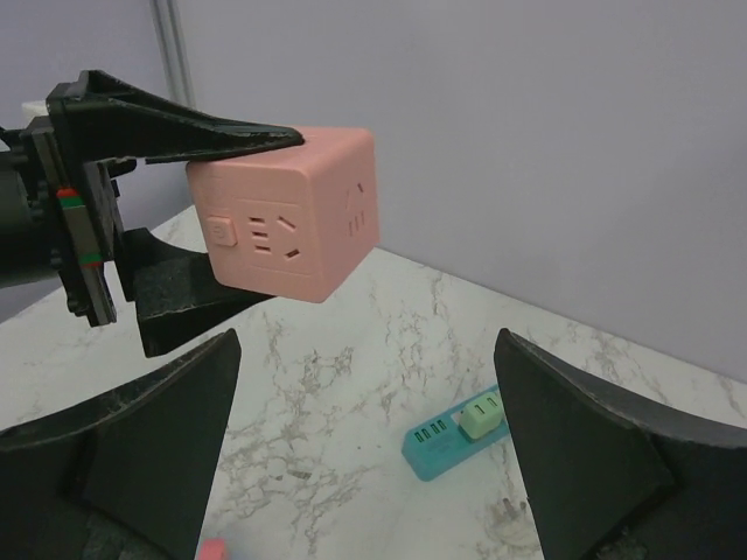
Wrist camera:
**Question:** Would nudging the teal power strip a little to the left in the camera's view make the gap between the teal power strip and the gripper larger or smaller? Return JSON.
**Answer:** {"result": "smaller"}

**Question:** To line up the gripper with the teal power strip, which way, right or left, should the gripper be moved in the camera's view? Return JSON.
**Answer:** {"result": "right"}

